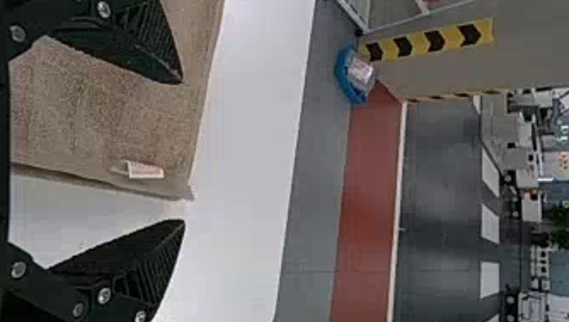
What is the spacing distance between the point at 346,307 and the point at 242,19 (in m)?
2.138

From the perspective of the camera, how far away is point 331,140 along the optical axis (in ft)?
6.847

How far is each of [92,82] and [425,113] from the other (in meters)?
3.600

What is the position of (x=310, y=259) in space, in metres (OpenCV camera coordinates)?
(0.139, 0.506, 1.909)

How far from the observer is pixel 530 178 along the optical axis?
7.692m

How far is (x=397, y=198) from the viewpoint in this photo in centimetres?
287.5

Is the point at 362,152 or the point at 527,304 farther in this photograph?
the point at 527,304

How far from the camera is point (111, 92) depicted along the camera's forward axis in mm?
268

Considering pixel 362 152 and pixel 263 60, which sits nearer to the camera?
pixel 263 60

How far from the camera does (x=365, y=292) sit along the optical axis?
2.412m

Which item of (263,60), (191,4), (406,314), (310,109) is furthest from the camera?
(406,314)

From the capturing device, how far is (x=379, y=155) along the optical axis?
102.75 inches

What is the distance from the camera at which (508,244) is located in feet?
26.124

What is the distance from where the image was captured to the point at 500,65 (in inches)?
82.86

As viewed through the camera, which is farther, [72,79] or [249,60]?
[249,60]

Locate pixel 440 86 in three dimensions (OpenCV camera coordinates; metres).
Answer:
(1.096, -0.527, 2.492)

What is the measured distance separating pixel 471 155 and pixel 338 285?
393.3 cm

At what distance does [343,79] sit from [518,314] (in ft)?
25.978

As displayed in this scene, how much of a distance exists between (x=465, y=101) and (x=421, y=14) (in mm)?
3546

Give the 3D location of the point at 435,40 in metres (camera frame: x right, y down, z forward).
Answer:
(0.863, -0.693, 2.022)

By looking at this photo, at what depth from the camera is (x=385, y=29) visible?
7.246 feet

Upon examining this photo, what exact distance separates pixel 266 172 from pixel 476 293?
5899 millimetres

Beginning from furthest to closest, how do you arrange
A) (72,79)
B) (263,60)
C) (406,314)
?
(406,314), (263,60), (72,79)
